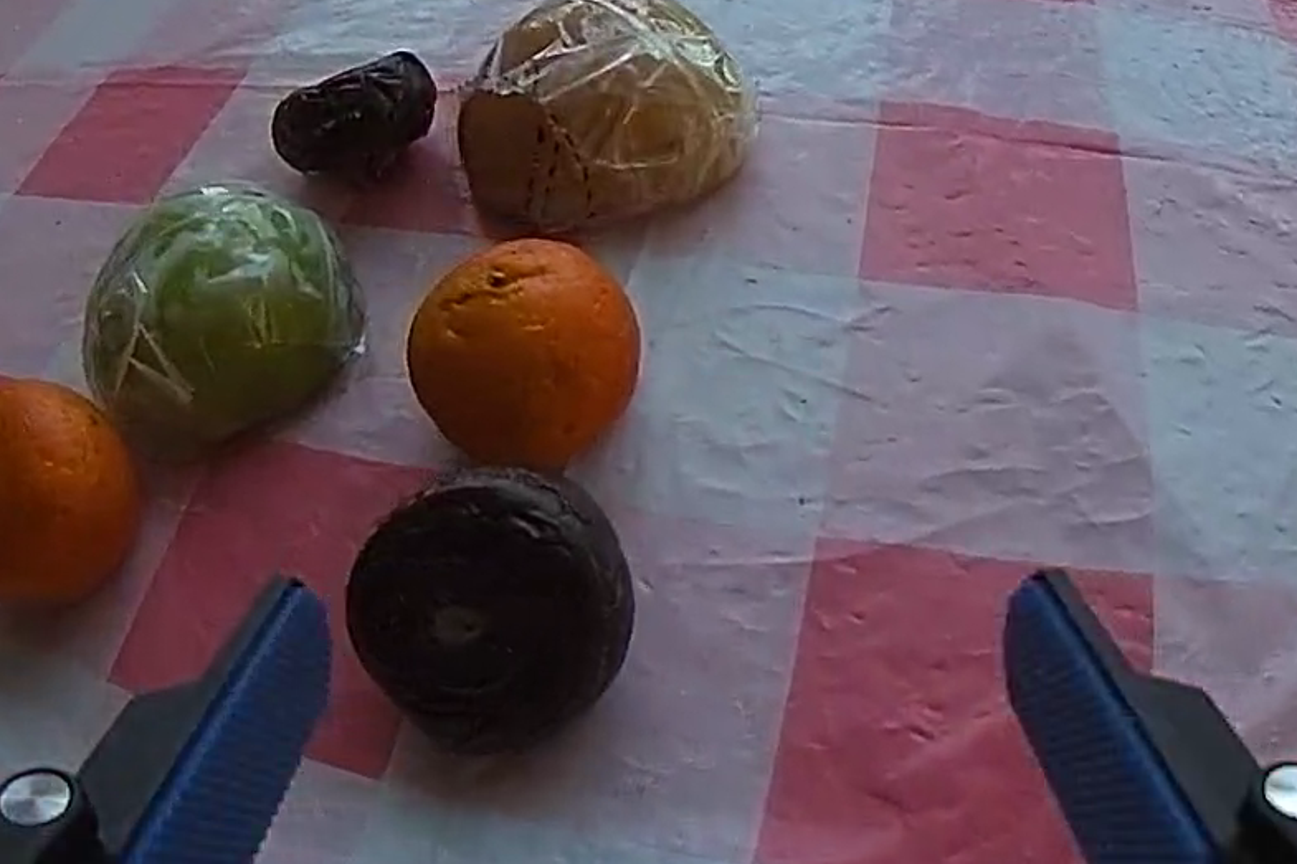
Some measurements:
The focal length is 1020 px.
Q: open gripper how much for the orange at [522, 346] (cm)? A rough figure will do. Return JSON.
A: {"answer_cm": 4}
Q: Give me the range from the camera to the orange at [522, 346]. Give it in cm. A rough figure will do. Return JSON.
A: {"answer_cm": 15}
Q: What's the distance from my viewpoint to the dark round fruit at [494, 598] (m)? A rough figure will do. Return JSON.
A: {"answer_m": 0.13}
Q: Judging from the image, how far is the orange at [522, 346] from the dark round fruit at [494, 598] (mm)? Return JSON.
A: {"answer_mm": 40}
